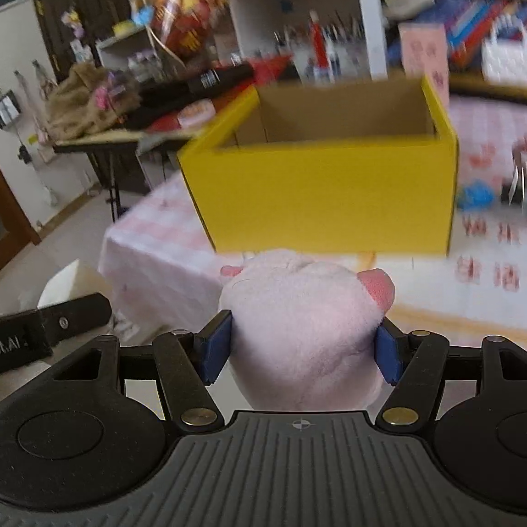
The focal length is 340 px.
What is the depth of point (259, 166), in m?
0.28
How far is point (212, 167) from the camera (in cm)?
29.1
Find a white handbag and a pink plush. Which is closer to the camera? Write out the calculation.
White handbag: at (508, 62), depth: about 53.5 cm
Pink plush: at (307, 318), depth: about 11.4 cm
Comparison: 11.4 < 53.5
Answer: pink plush
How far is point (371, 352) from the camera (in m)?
0.12
